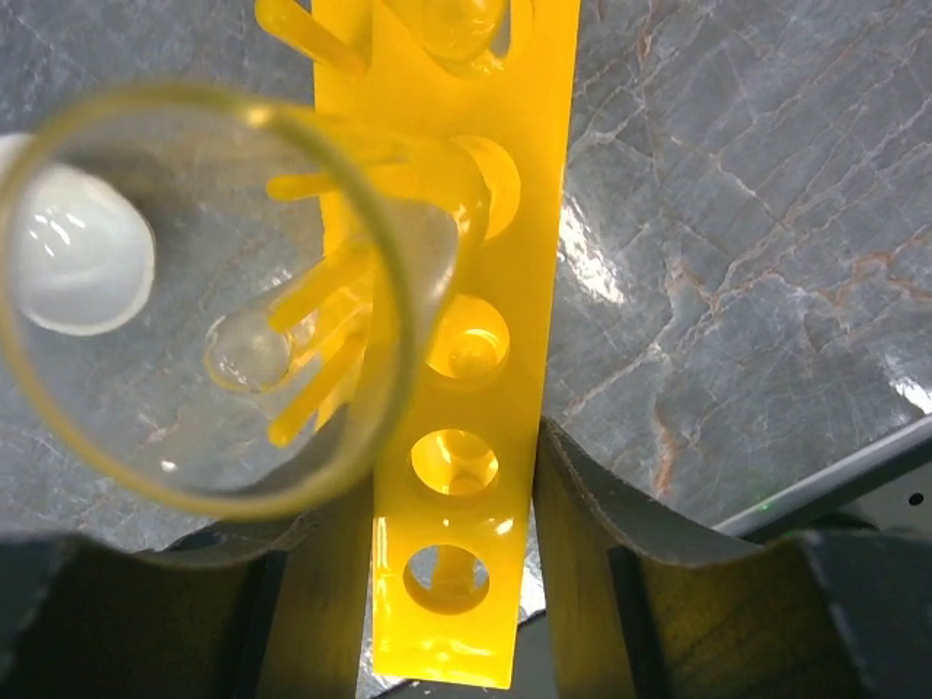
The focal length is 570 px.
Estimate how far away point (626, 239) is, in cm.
21.1
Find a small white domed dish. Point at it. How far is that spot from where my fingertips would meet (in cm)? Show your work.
Where the fingertips would meet: pixel (455, 430), depth ~ 14.9 cm
Small white domed dish: pixel (82, 241), depth ~ 19.7 cm
Ahead = object depth - fingertip depth = 19.7 - 14.9 = 4.8 cm
Right of the fingertips ~ -13.1 cm
Down from the fingertips ~ -5.9 cm
Total distance = sqrt(ahead**2 + right**2 + down**2) = sqrt(4.8**2 + (-13.1)**2 + (-5.9)**2) = 15.1 cm
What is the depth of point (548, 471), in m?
0.104
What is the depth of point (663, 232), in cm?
21.0
